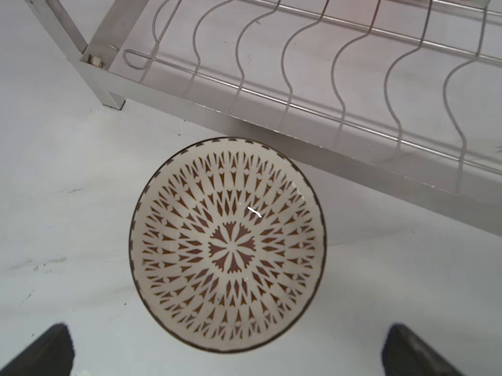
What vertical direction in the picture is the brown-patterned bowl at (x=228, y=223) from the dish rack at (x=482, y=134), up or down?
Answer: Down
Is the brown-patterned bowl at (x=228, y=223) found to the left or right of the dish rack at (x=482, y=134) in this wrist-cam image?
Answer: Left
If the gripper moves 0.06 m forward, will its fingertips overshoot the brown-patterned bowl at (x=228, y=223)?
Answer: Nope
